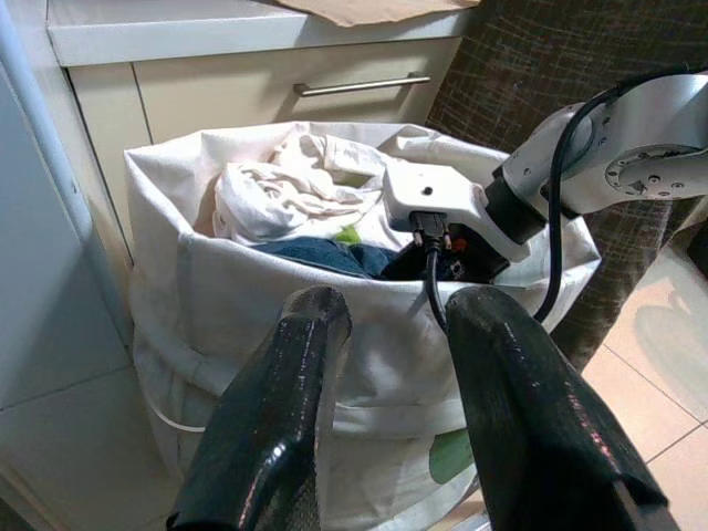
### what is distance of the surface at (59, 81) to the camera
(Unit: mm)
411mm.

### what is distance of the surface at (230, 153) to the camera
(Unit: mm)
429mm.

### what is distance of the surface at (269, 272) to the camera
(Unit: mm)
272mm.

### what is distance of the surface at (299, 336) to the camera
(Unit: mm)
73mm.

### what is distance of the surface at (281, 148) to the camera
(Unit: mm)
463mm.

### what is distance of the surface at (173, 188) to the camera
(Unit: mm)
400mm.

